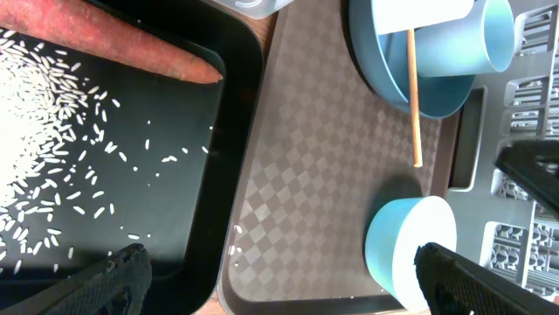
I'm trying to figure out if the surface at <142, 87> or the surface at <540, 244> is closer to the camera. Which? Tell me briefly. I'd say the surface at <142, 87>.
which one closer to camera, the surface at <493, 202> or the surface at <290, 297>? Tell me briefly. The closer one is the surface at <290, 297>.
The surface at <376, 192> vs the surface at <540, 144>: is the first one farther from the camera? yep
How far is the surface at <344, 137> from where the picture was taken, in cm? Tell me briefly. Looks like 28.3 centimeters.
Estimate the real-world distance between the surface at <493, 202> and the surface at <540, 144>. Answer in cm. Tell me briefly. Straight line: 23.4 centimeters.
